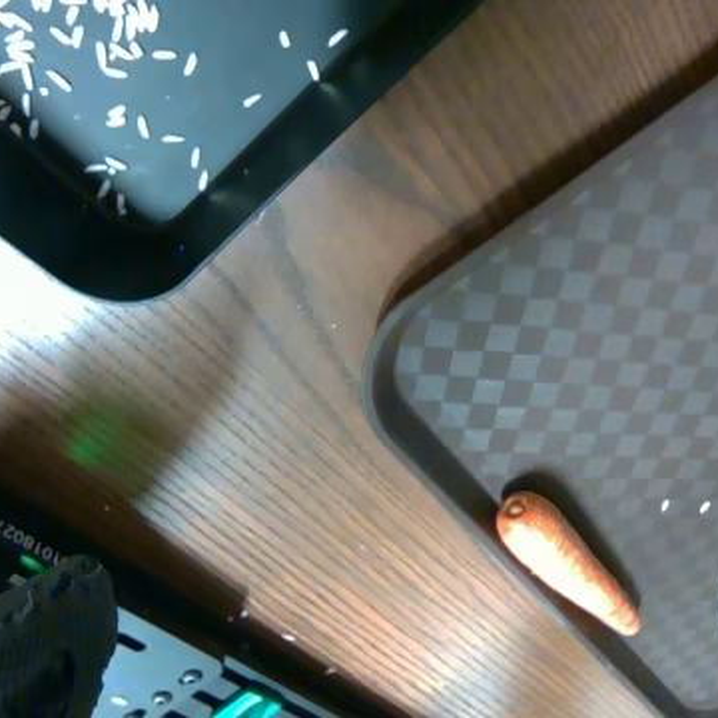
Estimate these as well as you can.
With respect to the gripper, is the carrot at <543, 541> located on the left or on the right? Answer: right
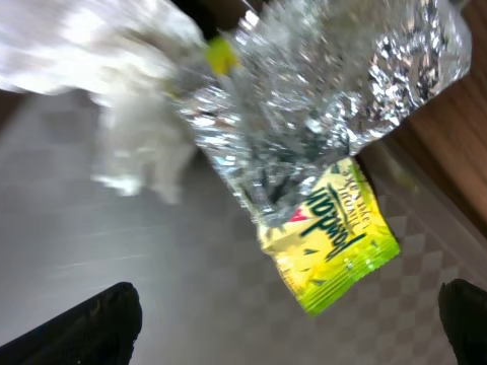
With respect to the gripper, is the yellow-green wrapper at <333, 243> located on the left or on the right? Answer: right
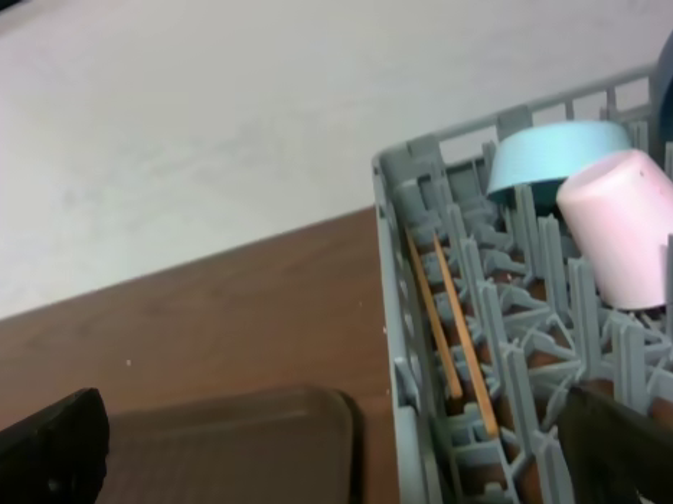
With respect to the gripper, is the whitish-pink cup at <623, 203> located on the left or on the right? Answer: right
